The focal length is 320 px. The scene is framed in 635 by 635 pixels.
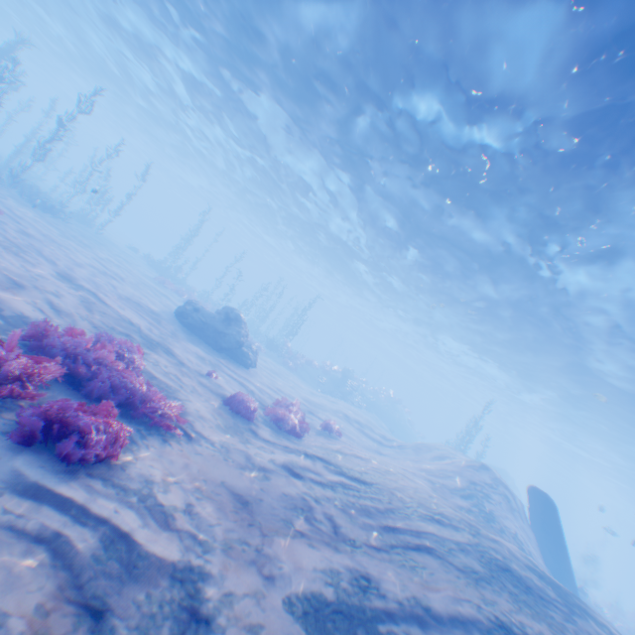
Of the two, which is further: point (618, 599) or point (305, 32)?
point (618, 599)

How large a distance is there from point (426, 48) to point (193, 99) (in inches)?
792

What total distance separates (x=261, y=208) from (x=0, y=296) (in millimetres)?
33190

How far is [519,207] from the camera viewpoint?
520 inches

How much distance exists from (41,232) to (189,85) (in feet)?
49.9

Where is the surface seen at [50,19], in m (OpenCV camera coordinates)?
(-23.49, -26.19, 27.89)

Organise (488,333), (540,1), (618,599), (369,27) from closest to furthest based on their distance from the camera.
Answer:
(540,1)
(369,27)
(488,333)
(618,599)

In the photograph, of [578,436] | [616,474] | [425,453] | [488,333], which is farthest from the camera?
[616,474]

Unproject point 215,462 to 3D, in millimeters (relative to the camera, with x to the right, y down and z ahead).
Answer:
(-1969, 2815, 6148)

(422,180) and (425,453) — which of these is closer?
(422,180)

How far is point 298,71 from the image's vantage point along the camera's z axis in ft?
47.4

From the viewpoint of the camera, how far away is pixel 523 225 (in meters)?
13.9

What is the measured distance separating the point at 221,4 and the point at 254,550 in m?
19.6

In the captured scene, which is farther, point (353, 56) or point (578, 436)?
point (578, 436)

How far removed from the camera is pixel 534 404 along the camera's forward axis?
36156 millimetres

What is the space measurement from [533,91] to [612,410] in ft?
86.1

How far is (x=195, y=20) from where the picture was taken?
15.8m

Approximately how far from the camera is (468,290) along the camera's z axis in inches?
878

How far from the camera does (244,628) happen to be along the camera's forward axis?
10.9 feet

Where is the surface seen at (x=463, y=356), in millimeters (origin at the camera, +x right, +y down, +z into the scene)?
(17271, 4625, 37469)

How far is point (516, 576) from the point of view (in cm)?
576

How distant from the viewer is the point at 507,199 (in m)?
13.2

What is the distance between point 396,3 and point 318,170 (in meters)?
11.7
